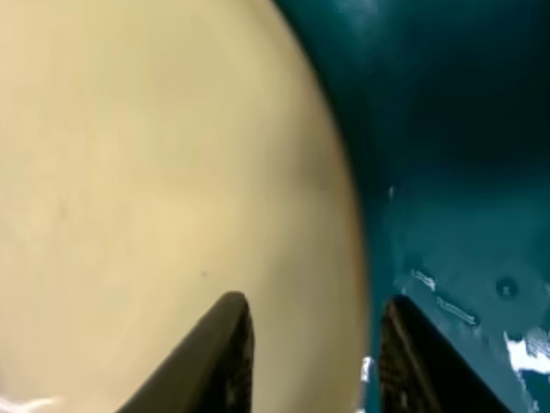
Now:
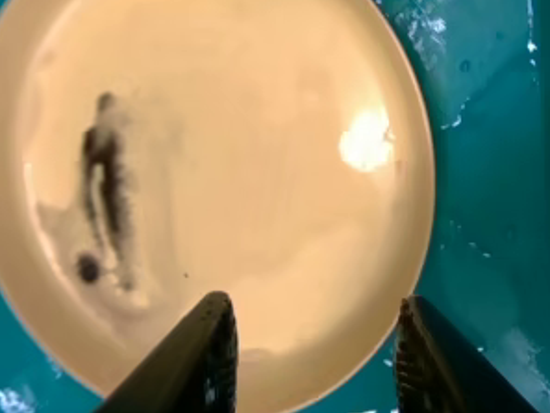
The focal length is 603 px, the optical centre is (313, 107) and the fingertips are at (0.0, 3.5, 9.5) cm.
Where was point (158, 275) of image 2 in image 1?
out of view
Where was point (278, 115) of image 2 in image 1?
[121, 148]
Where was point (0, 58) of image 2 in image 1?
out of view
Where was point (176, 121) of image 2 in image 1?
out of view
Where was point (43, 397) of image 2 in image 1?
out of view
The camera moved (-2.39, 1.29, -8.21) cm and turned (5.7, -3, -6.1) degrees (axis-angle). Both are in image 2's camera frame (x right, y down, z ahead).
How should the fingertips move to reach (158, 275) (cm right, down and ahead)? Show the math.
Match in image 1: out of view, so can't triangulate
Depth ≈ 23.7 cm
Right of the camera = (x − centre x) × depth ÷ focal length = (158 − 313) × 23.7 ÷ 603 = -6.1 cm
Down from the camera = (y − centre y) × depth ÷ focal length = (275 − 107) × 23.7 ÷ 603 = 6.6 cm
Offset = (right, down, depth) − fingertips = (-6.1, 6.6, 23.7) − (0.0, 3.5, 9.5) = (-6.1, 3.1, 14.2) cm
Between the fingers? no
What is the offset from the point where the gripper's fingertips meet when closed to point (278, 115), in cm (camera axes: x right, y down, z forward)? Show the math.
Match in image 1: (121, 148)
Lens distortion: small
With the camera's turn undone = (121, 148) rotated by (-5.7, 3, 6.1) degrees = (147, 189)
Disparity in x = 147 − 278 = -131 px
Pixels from centre = 147 − 313 = -166 px
Depth = (focal length × move right − pixels from centre × move ahead) ÷ disparity = (603 × (-2.39) − (-166) × (-8.21)) ÷ (-131) = (-1441.17 − 1362.86) ÷ (-131) = -2804.03 ÷ (-131) = 21.4 cm
Right of the camera = (x − centre x) × depth ÷ focal length = (278 − 313) × 21.4 ÷ 603 = -1.2 cm
Down from the camera = (y − centre y) × depth ÷ focal length = (115 − 107) × 21.4 ÷ 603 = 0.3 cm
Offset = (right, down, depth) − fingertips = (-1.2, 0.3, 21.4) − (0.0, 3.5, 9.5) = (-1.2, -3.2, 11.9) cm
Between the fingers? no
